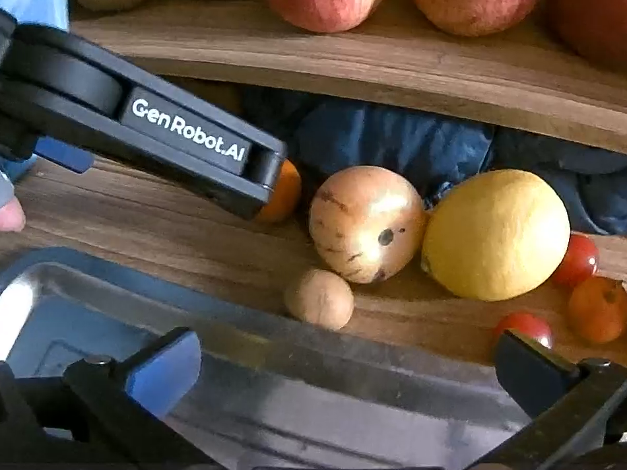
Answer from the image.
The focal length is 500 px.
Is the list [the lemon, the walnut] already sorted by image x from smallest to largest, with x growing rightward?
no
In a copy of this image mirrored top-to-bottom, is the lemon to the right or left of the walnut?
right
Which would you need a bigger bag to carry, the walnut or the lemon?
the lemon
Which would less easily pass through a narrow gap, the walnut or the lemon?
the lemon
